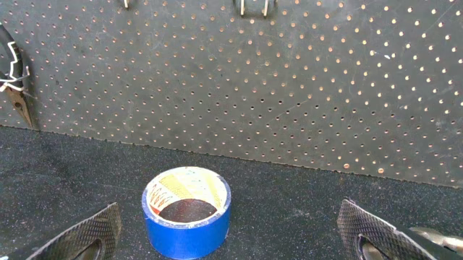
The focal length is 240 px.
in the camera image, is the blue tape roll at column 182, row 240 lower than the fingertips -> Yes.
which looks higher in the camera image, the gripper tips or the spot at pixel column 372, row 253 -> In the camera image, the gripper tips appear higher than the spot at pixel column 372, row 253.
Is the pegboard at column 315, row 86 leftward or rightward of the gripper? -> In the photo, the pegboard at column 315, row 86 is found to the right of the gripper.
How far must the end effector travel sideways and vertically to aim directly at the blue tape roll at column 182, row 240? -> The planar move that aligns the end effector with the blue tape roll at column 182, row 240 is 0.045m to the left and 0.117m down.
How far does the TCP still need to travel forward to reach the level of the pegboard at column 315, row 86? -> Projected onto the approach axis, the distance from the fingertips to the pegboard at column 315, row 86 comes to 0.244m.
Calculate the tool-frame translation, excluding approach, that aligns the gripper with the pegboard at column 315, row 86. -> To line the gripper up with the pegboard at column 315, row 86 in its own frame, it should move 0.112m to the right and 0.024m down.
